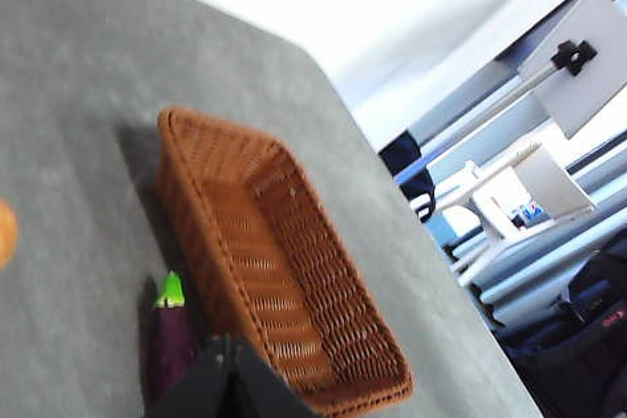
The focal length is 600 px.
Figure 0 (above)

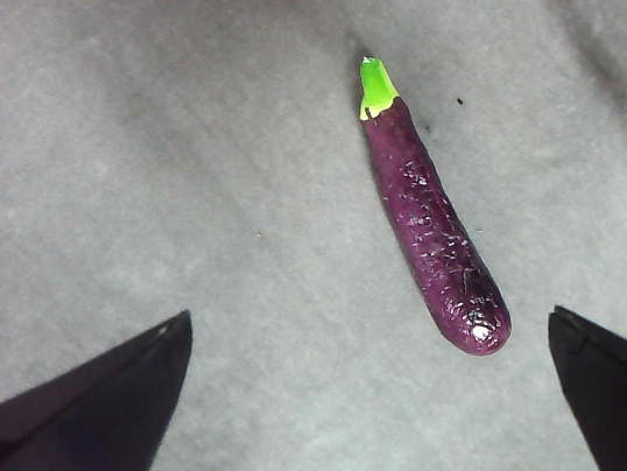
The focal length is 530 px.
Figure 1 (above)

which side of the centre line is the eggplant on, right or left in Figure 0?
left
